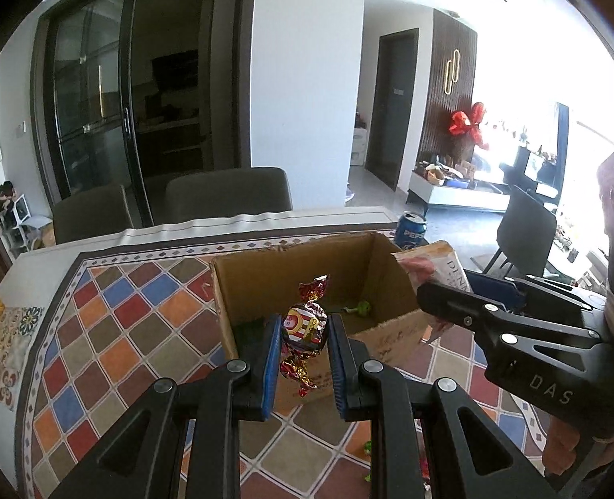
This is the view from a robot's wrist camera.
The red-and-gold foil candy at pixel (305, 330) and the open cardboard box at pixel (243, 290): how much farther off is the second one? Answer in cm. 20 cm
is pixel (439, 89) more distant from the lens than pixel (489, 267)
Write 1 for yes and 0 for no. 1
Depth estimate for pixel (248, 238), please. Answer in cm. 57 cm
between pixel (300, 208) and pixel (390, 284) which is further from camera pixel (300, 208)
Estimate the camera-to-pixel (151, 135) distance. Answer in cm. 248 cm
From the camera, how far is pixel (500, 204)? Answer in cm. 244 cm
